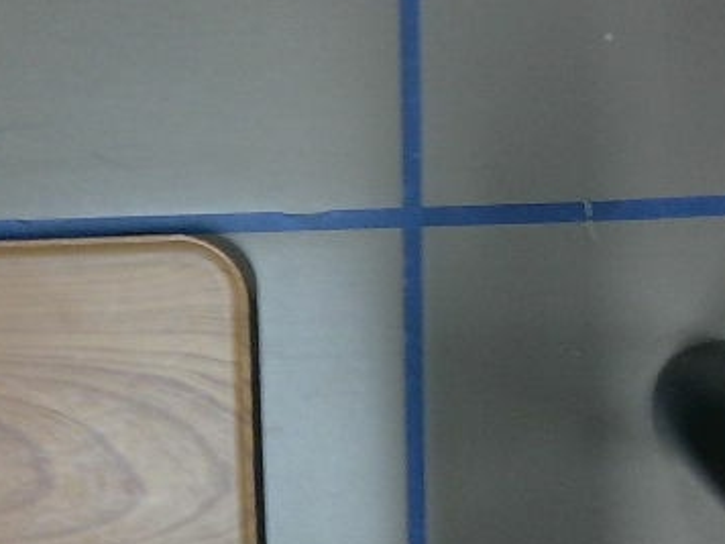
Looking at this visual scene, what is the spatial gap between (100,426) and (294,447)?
9.9 centimetres

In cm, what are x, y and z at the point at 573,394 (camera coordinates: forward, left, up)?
(47.7, -10.7, -6.2)

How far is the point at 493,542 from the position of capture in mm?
485

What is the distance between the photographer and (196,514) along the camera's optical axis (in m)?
0.48

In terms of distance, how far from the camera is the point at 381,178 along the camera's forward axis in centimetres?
46.7

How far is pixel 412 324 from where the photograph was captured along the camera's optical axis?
47.4cm

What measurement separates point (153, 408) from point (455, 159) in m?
0.20

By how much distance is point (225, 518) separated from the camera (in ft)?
1.59

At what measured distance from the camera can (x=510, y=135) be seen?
1.520ft

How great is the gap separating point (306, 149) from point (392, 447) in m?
0.16

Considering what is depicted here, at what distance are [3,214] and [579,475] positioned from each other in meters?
0.32

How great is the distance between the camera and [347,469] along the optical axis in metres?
0.48

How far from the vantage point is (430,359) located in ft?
1.56

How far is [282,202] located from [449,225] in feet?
0.28

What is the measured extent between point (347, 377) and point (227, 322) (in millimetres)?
67

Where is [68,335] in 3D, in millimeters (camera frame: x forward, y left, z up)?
(476, 148, -32)

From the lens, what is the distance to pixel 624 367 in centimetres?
47.5

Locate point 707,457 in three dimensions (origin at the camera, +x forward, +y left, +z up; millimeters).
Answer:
(395, -145, -78)
